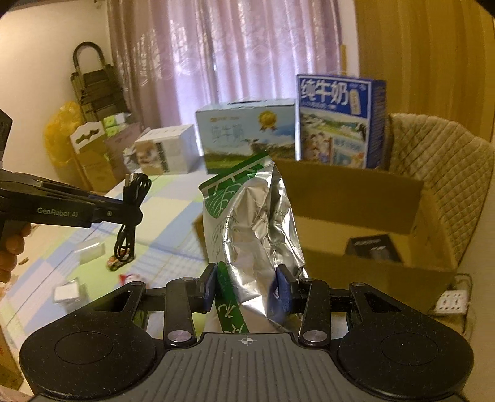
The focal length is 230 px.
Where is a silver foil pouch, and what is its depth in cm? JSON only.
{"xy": [248, 218], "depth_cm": 14.1}
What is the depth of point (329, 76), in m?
0.458
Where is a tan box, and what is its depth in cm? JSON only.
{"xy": [337, 204], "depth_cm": 42.6}
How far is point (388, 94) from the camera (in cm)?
49.2
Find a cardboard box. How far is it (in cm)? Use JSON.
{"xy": [236, 130], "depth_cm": 60.0}
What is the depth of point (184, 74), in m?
1.447
